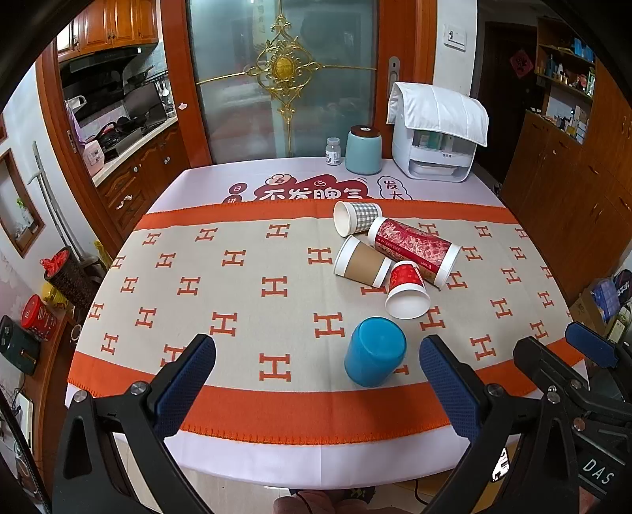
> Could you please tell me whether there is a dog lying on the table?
No, there is no dog on the table.
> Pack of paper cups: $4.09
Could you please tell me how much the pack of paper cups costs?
$4.09
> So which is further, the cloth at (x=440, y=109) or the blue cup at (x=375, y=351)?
cloth
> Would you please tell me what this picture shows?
It shows a home interior where dark gripper arms are positioned over a table holding several paper cups and a blue cylindrical object, with a frosted glass door and wooden cabinets behind.
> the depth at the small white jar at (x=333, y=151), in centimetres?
72.6
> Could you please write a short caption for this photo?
Robot grippers reach toward paper cups on a table with a patterned cloth.
